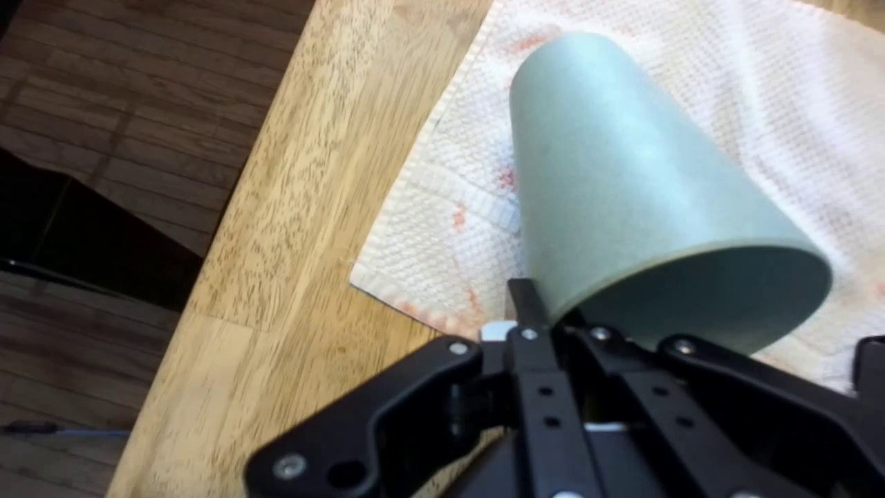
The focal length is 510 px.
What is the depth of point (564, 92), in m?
0.182
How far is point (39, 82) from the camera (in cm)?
122.4
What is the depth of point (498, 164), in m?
0.261
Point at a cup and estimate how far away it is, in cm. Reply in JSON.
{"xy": [642, 158], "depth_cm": 14.3}
